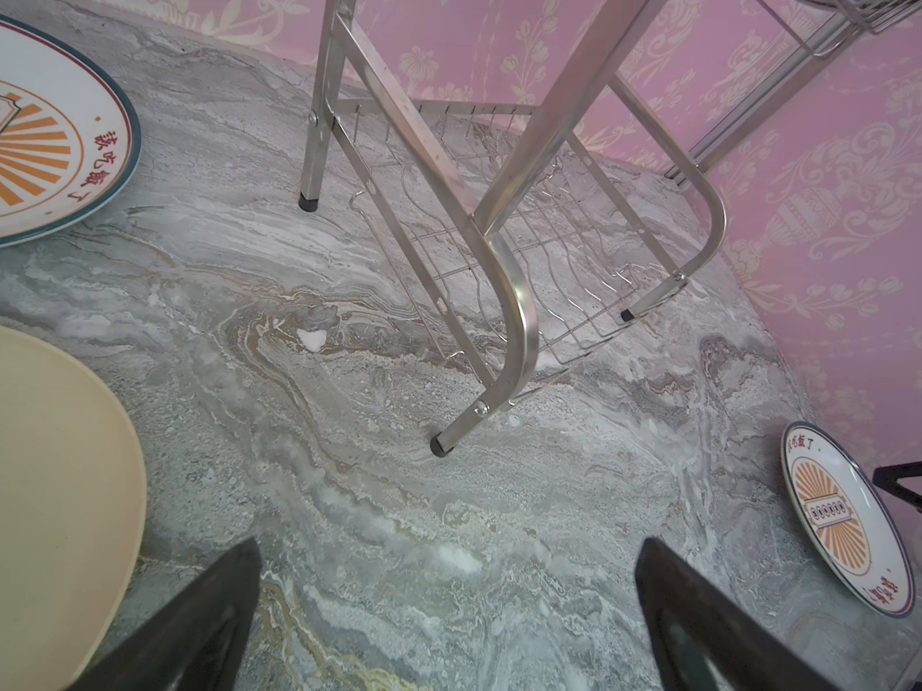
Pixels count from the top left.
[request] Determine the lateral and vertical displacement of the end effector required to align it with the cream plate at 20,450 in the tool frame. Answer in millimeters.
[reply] 213 mm to the left and 45 mm down
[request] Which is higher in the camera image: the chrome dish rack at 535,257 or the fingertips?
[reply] The chrome dish rack at 535,257
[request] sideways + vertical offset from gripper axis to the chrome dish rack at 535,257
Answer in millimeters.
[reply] 103 mm to the right and 38 mm down
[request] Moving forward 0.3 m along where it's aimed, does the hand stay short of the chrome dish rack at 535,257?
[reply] Yes
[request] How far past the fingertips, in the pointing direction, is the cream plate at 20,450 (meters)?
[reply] About 0.086 m
